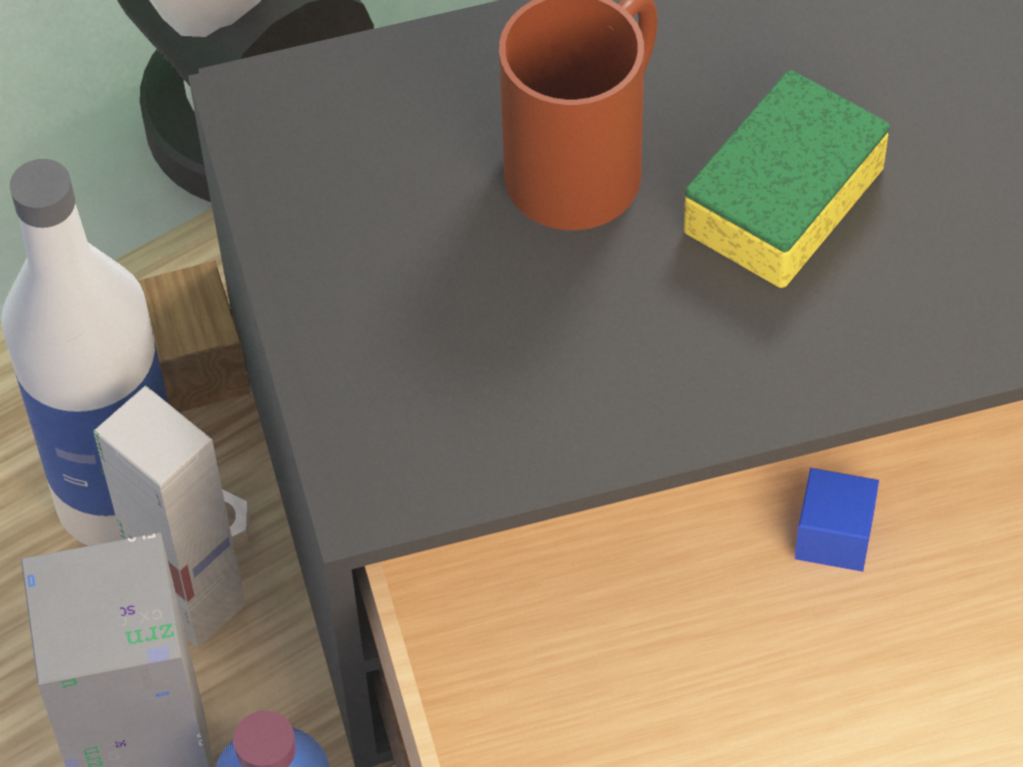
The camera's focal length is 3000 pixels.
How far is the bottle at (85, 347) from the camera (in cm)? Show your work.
Real size ≈ 7.4 cm
Edges: (13, 365), (152, 331)
Size in the image = sqrt((152 - 13)^2 + (365 - 331)^2) = 143 px
Depth = focal length * real size / size in the image = 3000 * 7.4 / 143 = 155.2 cm
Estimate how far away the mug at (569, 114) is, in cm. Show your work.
Real size ≈ 6.9 cm
Edges: (502, 114), (641, 114)
Size in the image = 641 - 502 = 139 px
Depth = focal length * real size / size in the image = 3000 * 6.9 / 139 = 148.9 cm
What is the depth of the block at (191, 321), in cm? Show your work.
Real size ≈ 8.0 cm
Edges: (178, 270), (212, 403)
Size in the image = sqrt((212 - 178)^2 + (403 - 270)^2) = 137 px
Depth = focal length * real size / size in the image = 3000 * 8.0 / 137 = 175.2 cm
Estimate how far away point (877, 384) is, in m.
1.485
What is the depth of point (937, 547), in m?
1.556
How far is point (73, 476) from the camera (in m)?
1.644
